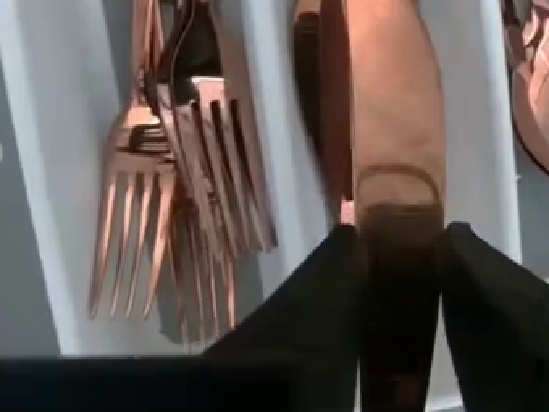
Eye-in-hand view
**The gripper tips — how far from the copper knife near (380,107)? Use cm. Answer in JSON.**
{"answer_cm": 3}

